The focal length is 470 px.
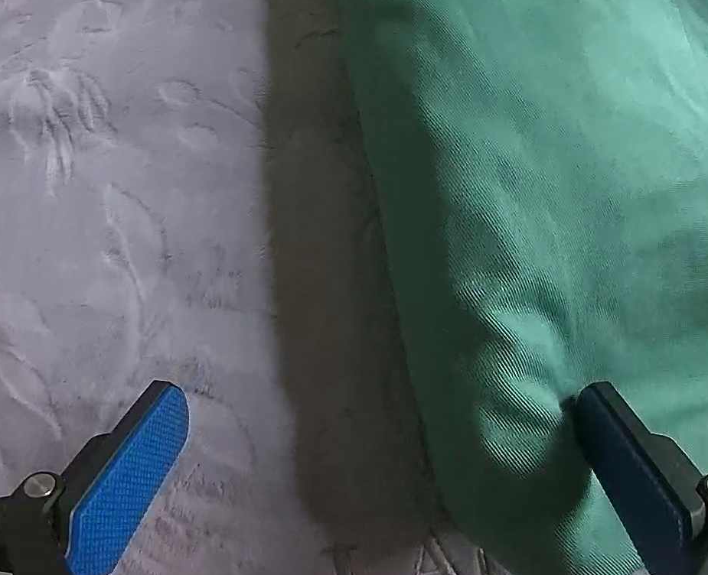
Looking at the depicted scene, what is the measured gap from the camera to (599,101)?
0.12 meters

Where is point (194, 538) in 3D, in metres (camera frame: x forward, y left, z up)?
(0.145, 0.057, -0.091)

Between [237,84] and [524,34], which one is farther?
[237,84]

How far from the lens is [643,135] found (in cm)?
12.3

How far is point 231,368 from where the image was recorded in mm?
150

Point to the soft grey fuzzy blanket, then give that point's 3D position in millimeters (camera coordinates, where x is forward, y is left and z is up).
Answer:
(16,126), at (157, 147, 65)

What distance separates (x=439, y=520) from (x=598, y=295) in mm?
90

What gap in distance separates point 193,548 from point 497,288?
0.14 m

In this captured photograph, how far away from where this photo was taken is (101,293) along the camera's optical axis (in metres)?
0.15

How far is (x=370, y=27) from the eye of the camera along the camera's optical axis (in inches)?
5.29

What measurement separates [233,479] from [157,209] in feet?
0.31

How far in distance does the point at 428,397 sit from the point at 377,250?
5.4 cm

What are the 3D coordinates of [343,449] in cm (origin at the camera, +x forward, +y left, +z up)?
(14.7, 0.4, -5.3)

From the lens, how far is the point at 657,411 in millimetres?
120

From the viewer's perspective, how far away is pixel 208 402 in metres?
0.15

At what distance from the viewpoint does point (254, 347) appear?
15.0 cm

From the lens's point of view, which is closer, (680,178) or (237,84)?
(680,178)
